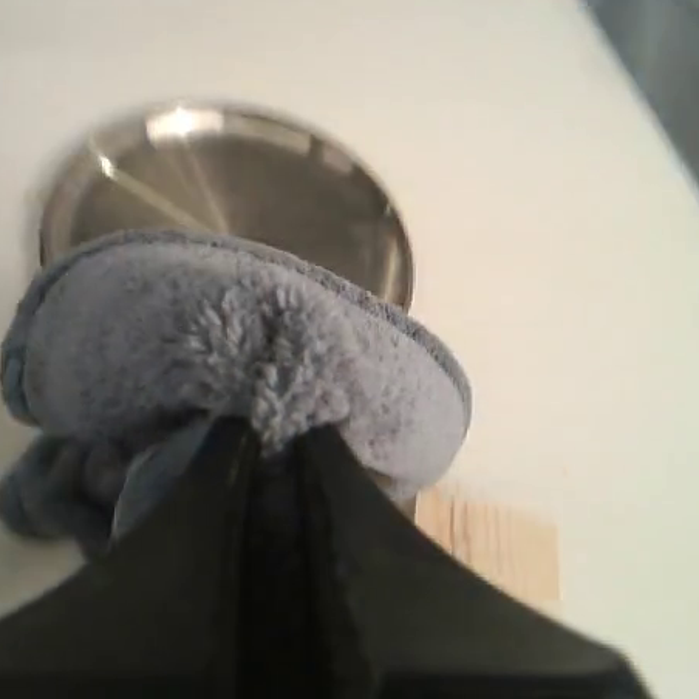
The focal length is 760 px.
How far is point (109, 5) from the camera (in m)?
0.658
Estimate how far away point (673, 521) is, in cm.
51.4
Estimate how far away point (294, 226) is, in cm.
56.8
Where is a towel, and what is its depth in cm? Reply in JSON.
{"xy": [235, 344], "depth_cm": 13.1}
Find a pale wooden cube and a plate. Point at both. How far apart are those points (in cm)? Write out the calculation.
Pale wooden cube: pixel (491, 542), depth ≈ 40.2 cm
Plate: pixel (235, 181), depth ≈ 57.8 cm
Difference in the image plane ≈ 25.8 cm
Depth difference = 57.8 - 40.2 = 17.6 cm
Total distance = √(difference in the image plane² + depth difference²) = √(25.8² + 17.6²) = 31.2 cm
